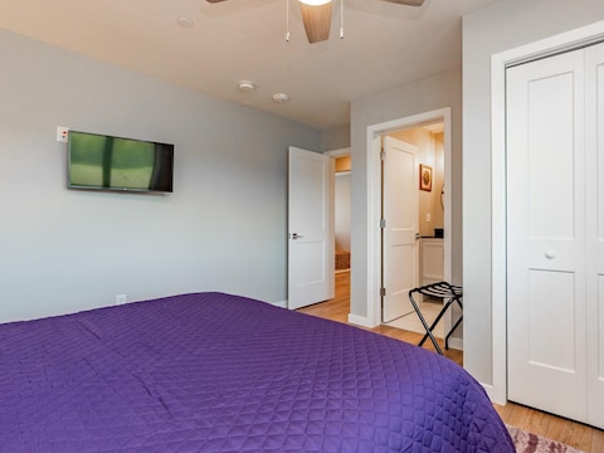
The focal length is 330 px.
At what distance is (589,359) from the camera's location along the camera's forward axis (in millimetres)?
1570

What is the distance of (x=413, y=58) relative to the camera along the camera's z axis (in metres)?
2.68

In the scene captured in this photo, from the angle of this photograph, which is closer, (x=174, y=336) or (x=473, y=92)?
(x=174, y=336)

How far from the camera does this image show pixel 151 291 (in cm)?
322

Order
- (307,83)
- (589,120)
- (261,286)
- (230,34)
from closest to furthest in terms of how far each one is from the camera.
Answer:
1. (589,120)
2. (230,34)
3. (307,83)
4. (261,286)

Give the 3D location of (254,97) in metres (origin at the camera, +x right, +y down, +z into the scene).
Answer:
(-0.47, -1.37, 3.66)

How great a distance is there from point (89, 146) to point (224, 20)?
57.4 inches

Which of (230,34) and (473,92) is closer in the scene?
(473,92)

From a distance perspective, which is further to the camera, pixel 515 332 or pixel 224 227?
pixel 224 227

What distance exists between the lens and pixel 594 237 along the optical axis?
1.57 metres

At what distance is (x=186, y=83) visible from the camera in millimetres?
3394

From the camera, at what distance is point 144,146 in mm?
3119

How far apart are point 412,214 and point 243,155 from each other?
6.86 feet

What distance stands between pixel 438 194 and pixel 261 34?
11.4ft

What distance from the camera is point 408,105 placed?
3153 mm

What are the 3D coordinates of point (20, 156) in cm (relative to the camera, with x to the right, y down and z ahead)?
(-200, -49, 267)

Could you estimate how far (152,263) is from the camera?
10.6ft

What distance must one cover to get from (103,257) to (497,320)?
3.06 metres

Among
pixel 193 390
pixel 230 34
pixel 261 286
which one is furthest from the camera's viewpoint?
pixel 261 286

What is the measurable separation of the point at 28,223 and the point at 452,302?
131 inches

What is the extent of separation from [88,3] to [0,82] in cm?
93

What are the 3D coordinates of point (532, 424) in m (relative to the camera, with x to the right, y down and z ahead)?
(1.28, 1.10, 1.64)

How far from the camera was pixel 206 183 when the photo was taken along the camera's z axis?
11.9 ft
